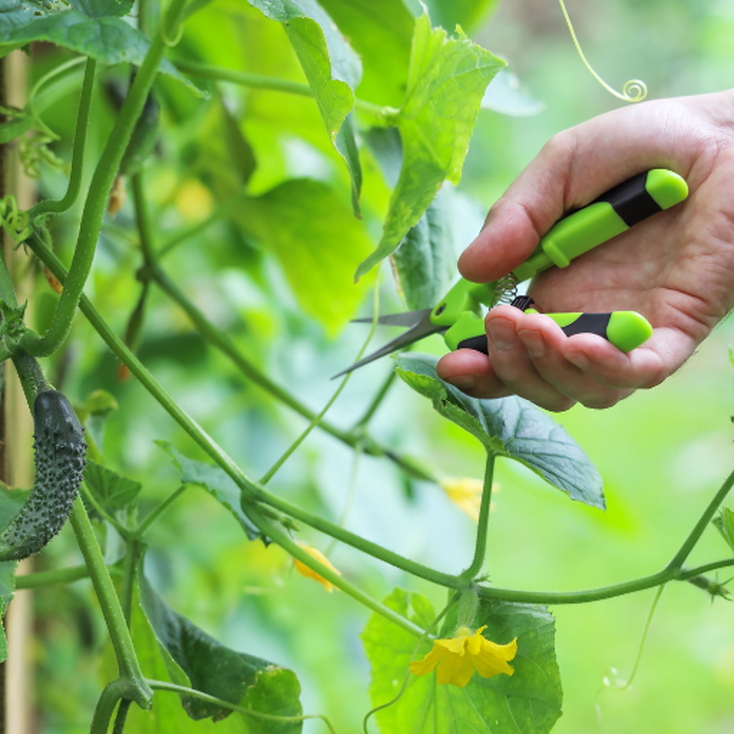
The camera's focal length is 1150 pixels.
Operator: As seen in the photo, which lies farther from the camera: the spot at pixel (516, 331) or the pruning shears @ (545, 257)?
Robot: the pruning shears @ (545, 257)
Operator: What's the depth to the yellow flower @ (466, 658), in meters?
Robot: about 0.44 meters
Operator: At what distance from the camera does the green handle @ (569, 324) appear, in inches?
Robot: about 18 inches
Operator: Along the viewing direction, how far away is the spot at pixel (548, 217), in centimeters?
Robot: about 51 centimeters
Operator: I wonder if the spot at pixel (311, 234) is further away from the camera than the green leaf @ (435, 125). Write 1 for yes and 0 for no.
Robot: 1
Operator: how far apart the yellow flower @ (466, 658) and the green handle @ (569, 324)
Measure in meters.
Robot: about 0.14 meters
